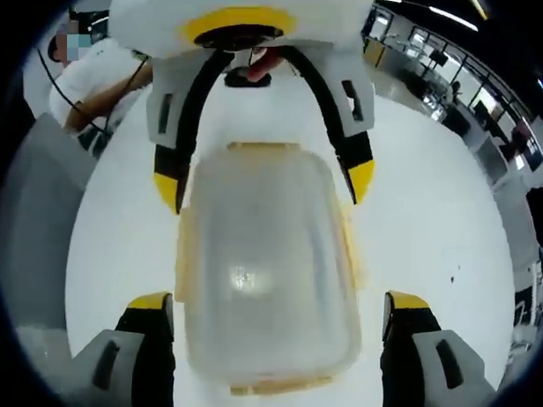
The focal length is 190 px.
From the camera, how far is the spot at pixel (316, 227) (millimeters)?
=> ~201 mm
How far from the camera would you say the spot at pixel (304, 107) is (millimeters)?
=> ~322 mm
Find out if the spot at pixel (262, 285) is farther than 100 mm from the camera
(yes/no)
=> Yes
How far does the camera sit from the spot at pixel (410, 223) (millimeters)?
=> ~222 mm
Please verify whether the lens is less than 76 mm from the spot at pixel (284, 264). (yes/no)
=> No
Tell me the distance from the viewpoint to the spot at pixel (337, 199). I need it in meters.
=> ~0.226 m
